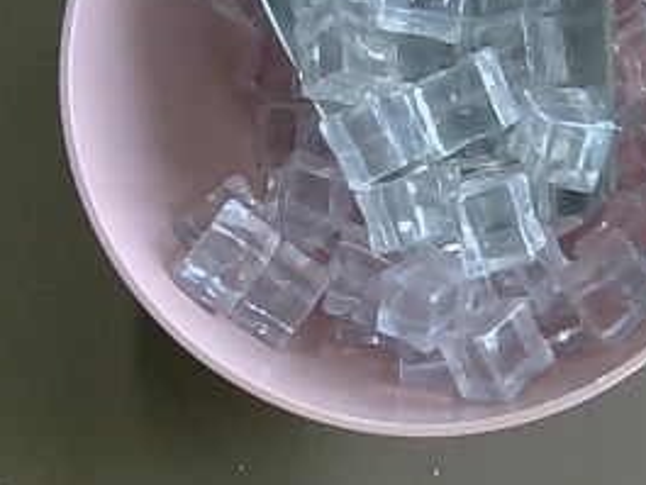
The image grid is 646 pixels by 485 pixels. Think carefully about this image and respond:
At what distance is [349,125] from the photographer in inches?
12.67

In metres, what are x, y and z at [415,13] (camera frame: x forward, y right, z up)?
(0.320, 0.026, 0.064)

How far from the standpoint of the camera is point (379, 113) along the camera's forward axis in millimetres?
319

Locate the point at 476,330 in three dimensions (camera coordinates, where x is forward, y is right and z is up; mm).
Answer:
(317, 44, -25)

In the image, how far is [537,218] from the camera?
1.030ft

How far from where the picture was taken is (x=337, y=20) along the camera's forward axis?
0.324m

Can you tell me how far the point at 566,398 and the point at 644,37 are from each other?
0.123m

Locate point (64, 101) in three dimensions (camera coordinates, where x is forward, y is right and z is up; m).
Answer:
(0.319, -0.070, 0.038)

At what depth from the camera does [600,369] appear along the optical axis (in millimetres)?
300

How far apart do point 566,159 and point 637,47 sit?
0.062m

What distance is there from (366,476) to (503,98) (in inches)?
5.99

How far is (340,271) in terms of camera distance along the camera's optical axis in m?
0.347

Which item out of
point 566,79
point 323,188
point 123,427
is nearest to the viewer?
point 566,79

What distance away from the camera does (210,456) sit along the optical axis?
1.318 ft

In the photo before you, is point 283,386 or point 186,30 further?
point 186,30

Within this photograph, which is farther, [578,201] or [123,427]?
[123,427]

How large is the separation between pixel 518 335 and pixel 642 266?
41 millimetres

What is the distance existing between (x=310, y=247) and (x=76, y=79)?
3.29 inches

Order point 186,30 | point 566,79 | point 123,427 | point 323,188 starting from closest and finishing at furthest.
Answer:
point 566,79 < point 323,188 < point 186,30 < point 123,427

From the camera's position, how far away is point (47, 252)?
416 millimetres

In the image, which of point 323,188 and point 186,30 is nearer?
point 323,188

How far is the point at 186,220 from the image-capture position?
0.356 m
